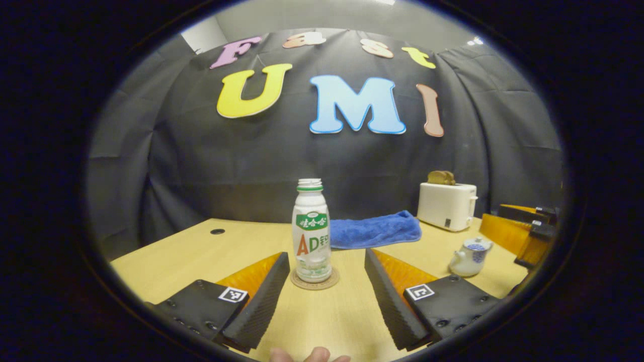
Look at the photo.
Q: Suppose I mirror this picture across its horizontal axis. Would the toaster then appear on the right or left?
(A) left (B) right
A: B
Q: Starting from the centre of the picture, which direction leads toward the toaster, left or right?
(A) left (B) right
A: B
